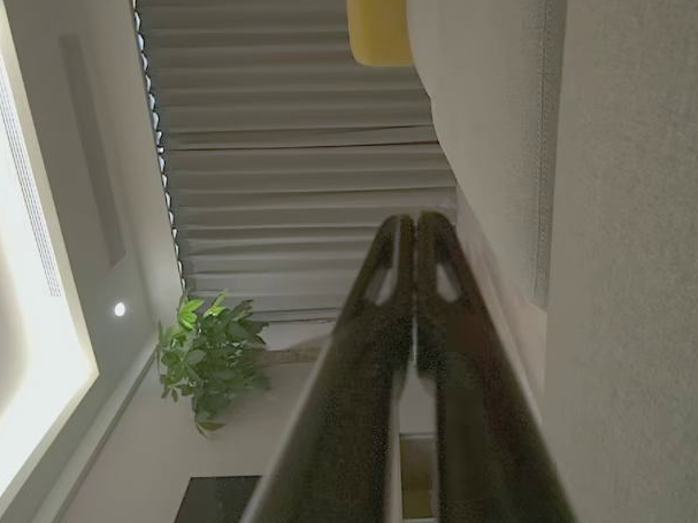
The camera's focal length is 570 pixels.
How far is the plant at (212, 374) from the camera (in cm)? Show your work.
Real span ≈ 69.7 cm
Endpoints: (207, 308), (217, 427)
Span in pixels = √((217 − 207)² + (427 − 308)²) = 119 px
Distance = focal length × real span ÷ span in pixels = 570 × 69.7 ÷ 119 = 333.9 cm
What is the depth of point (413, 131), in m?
3.734
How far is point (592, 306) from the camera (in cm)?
30.9
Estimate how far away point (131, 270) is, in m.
3.884
